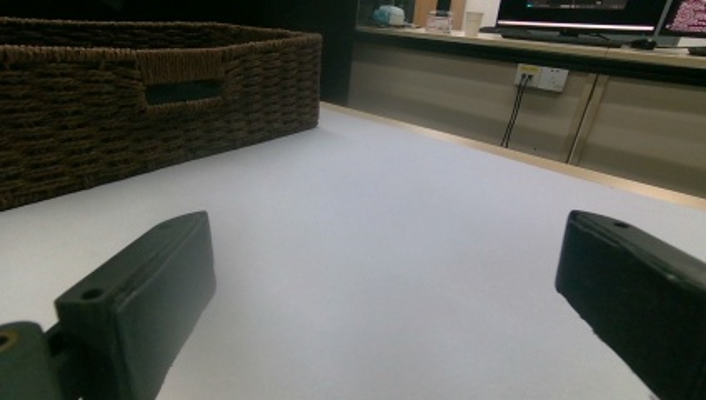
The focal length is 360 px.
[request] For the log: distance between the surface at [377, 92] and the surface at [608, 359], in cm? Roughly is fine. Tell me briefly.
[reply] Close to 173cm.
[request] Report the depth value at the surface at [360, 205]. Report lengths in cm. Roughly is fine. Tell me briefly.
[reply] The surface at [360, 205] sits about 32cm away.
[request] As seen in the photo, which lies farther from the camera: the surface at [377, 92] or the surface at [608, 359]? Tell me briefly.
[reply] The more distant is the surface at [377, 92].
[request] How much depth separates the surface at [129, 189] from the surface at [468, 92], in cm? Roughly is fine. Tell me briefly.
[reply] 118cm.
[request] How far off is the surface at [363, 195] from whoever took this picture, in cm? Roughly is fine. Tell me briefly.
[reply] 34cm or so.
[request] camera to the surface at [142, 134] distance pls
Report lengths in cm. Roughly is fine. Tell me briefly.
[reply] 35cm from the camera.
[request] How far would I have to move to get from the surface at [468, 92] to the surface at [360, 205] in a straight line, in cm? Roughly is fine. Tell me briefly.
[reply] It's about 136cm.
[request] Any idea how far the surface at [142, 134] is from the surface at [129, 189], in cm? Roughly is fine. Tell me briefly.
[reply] Around 6cm, point to point.
